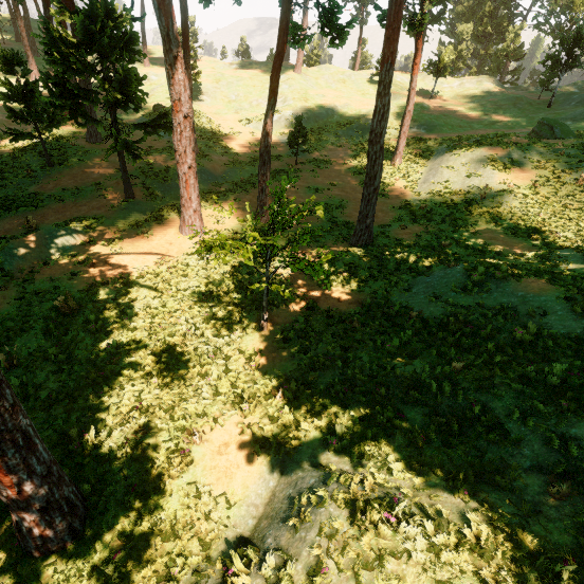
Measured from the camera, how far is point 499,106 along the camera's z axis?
39.4m

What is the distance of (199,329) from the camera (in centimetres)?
1200

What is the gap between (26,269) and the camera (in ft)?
46.0

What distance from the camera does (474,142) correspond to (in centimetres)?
2568

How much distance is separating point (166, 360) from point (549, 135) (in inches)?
1292

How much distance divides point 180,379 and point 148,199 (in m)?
13.7

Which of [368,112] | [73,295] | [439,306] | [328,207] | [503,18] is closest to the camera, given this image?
[439,306]

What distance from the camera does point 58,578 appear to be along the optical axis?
6151mm

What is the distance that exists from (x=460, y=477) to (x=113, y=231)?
1770 cm

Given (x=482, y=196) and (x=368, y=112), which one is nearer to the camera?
(x=482, y=196)

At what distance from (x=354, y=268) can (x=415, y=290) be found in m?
2.99

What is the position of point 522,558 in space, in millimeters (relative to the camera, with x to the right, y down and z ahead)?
(3487, 4054, 5252)

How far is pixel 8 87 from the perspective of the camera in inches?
708

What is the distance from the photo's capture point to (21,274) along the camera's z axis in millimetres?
13730

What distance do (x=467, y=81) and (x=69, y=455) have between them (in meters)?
59.7

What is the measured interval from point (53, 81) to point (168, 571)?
61.9 feet

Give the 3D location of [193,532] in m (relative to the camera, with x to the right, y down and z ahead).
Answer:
(-2.12, 5.14, 7.03)

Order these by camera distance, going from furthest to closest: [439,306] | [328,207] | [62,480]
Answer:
[328,207], [439,306], [62,480]

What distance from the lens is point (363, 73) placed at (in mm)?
48620

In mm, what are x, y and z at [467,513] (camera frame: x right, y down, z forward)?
(2994, 3816, 5902)

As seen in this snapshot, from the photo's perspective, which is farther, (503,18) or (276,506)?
(503,18)

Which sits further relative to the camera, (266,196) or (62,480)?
(266,196)

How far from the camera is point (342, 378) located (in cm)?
983
